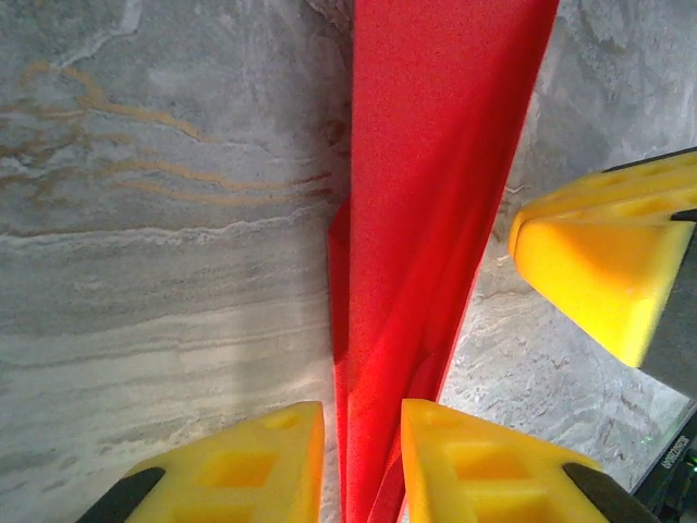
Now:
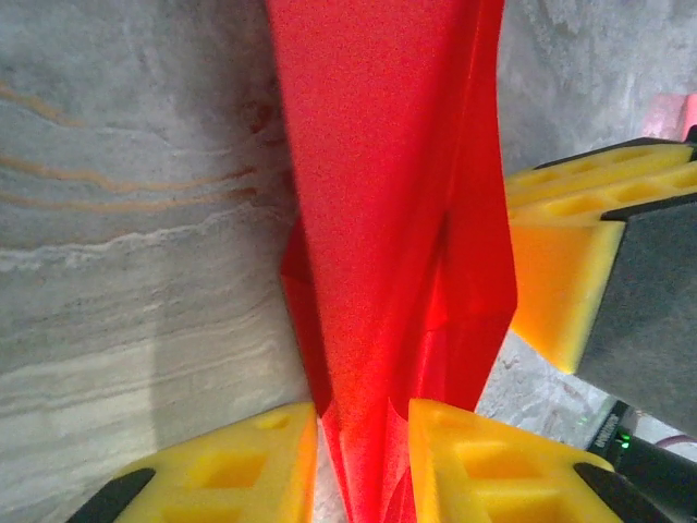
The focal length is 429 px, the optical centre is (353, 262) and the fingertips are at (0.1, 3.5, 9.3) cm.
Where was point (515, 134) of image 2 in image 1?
[561, 144]
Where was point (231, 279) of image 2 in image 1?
[310, 261]
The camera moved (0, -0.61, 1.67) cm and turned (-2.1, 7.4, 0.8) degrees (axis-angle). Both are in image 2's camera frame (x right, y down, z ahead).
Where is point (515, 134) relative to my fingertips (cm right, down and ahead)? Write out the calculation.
Match in image 1: (561, 144)
Lens distortion: small
Without the rotation = (561, 144) rotated by (2.1, -7.4, -0.8) degrees = (496, 131)
Shift in x = 496 - 515 = -19 px
Pixels from centre = 496 - 353 = 143 px
Depth = (focal length * move right - pixels from centre * move ahead) / shift = (429 * 0 - 143 * 1.67) / (-19) = (0 - 238.81) / (-19) = -238.81 / (-19) = 12.6 cm
Right of the camera = (x - centre x) * depth / focal length = (515 - 353) * 12.6 / 429 = 4.8 cm
Down from the camera = (y - centre y) * depth / focal length = (134 - 262) * 12.6 / 429 = -3.8 cm
From the fingertips = (right, down, depth) - fingertips = (4.8, -3.8, 12.6) - (0.1, 3.5, 9.3) = (4.7, -7.3, 3.3) cm
Between the fingers? no
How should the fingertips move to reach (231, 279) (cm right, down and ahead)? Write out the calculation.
Match in image 1: (310, 261)
Lens distortion: small
Without the rotation = (310, 261) rotated by (2.1, -7.4, -0.8) degrees = (253, 246)
Shift in y = 246 - 279 = -33 px
Pixels from centre = 246 - 262 = -16 px
Depth = (focal length * move down - pixels from centre * move ahead) / shift = (429 * (-0.61) - (-16) * 1.67) / (-33) = (-261.69 - (-26.72)) / (-33) = -234.97 / (-33) = 7.1 cm
Right of the camera = (x - centre x) * depth / focal length = (231 - 353) * 7.1 / 429 = -2.0 cm
Down from the camera = (y - centre y) * depth / focal length = (279 - 262) * 7.1 / 429 = 0.3 cm
From the fingertips = (right, down, depth) - fingertips = (-2.0, 0.3, 7.1) - (0.1, 3.5, 9.3) = (-2.1, -3.2, -2.2) cm
Between the fingers? no
